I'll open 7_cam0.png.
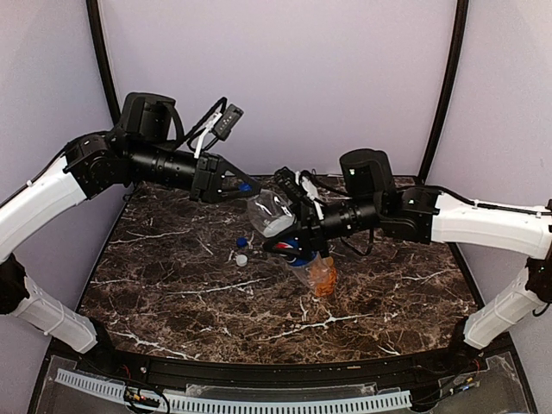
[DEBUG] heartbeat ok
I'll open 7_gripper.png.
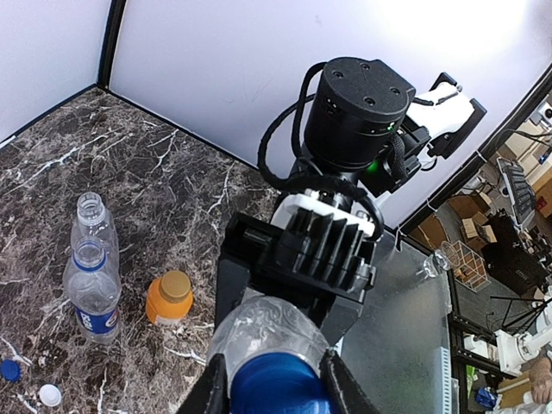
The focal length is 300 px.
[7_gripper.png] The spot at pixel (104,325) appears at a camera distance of 28.9 centimetres.
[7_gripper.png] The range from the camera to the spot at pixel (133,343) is 37.9 centimetres.
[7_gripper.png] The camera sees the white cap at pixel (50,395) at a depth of 26.5 centimetres.
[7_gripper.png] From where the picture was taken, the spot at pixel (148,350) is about 38.2 centimetres away.
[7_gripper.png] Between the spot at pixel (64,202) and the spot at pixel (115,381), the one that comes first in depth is the spot at pixel (115,381).
